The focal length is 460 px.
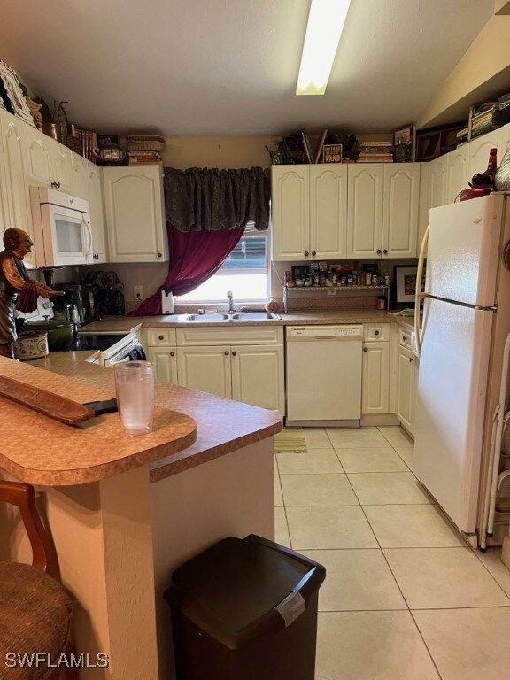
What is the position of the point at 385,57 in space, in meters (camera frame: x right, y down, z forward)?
(0.84, -1.83, 2.97)

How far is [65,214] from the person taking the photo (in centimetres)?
271

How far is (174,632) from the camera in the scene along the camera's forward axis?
1126 millimetres

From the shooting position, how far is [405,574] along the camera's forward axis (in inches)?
81.7

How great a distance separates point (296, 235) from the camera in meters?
3.75

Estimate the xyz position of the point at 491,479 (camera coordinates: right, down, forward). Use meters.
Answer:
(1.10, 0.65, 2.13)

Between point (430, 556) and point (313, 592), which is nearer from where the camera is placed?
point (313, 592)

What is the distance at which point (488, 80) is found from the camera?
273 cm

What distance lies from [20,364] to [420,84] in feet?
10.5

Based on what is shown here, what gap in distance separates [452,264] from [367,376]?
156 cm

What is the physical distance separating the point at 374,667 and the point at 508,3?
9.14 ft

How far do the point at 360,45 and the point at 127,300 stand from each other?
2669 millimetres

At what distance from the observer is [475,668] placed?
160cm

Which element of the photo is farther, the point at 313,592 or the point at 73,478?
the point at 313,592

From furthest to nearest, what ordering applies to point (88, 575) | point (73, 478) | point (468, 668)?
point (468, 668) > point (88, 575) > point (73, 478)

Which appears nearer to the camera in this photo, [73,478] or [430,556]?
[73,478]

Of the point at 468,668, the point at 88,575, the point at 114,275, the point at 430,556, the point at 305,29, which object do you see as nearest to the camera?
the point at 88,575

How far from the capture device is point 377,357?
3.65m

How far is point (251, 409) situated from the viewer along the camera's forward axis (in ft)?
5.13

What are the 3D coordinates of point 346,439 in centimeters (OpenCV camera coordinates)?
(71, 77, 358)

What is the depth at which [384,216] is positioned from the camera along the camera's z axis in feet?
12.2

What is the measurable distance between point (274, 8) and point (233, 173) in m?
1.43

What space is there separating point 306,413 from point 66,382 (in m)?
2.60
